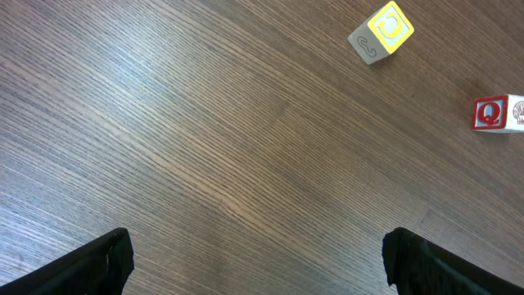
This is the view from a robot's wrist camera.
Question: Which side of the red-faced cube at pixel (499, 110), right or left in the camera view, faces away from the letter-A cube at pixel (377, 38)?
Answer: right

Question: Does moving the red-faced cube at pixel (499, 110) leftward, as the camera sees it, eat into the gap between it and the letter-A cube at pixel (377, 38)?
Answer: yes

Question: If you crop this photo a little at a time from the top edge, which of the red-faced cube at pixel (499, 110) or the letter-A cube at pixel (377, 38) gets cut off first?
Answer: the letter-A cube

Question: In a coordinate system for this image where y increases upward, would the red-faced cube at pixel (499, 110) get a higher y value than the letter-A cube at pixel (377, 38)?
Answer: no

